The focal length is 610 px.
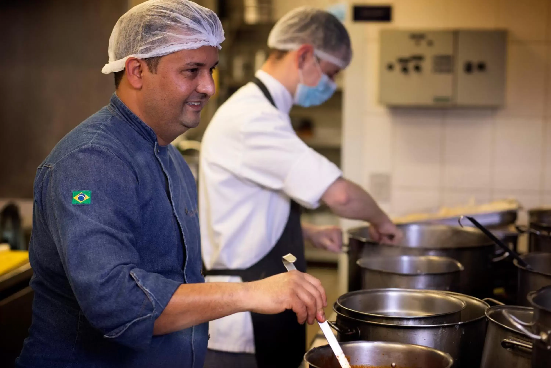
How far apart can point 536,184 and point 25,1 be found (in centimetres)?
300

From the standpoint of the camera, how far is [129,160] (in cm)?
125

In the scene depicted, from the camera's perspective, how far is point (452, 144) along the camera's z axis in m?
3.56

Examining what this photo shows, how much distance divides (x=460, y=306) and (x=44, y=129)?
2633mm

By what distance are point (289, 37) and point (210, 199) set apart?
2.11 feet

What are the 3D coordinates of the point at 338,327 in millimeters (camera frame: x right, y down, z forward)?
(138, 314, 1336)

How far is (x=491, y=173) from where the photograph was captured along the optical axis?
353cm

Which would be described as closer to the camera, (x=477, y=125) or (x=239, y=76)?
(x=477, y=125)

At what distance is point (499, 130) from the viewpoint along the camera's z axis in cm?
349

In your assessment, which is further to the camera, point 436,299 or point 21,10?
point 21,10

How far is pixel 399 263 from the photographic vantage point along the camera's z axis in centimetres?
180

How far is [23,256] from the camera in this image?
8.55ft

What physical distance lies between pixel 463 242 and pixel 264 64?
0.96m

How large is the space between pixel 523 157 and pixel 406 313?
2.33 m

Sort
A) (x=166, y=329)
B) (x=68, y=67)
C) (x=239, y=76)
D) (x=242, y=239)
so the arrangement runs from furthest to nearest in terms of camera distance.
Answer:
1. (x=239, y=76)
2. (x=68, y=67)
3. (x=242, y=239)
4. (x=166, y=329)

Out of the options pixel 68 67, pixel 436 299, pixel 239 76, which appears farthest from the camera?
pixel 239 76

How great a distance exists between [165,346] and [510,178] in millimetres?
2718

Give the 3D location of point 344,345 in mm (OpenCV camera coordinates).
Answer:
(133, 312, 1178)

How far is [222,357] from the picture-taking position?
2.04 m

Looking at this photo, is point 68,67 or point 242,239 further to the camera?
point 68,67

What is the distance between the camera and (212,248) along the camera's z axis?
6.83ft

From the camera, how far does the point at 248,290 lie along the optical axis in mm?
1190

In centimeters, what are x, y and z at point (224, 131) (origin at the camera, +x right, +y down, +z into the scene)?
(-17, -17, 201)
